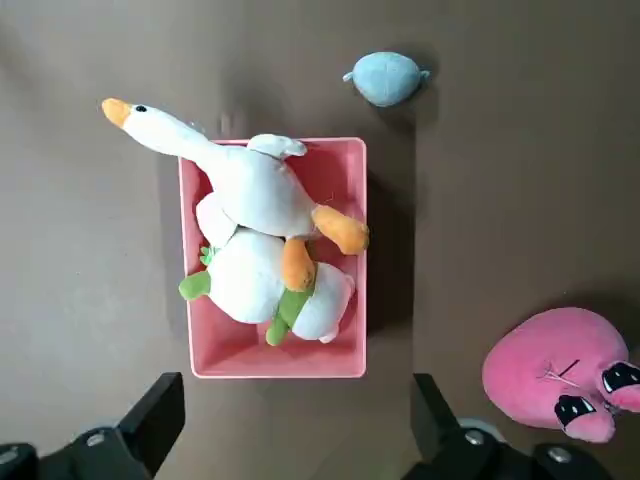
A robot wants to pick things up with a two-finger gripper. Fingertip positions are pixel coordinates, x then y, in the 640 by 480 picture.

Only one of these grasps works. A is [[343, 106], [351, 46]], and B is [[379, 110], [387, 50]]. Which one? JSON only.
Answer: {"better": "B", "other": "slips"}

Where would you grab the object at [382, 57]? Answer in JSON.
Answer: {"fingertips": [[384, 112], [387, 49]]}

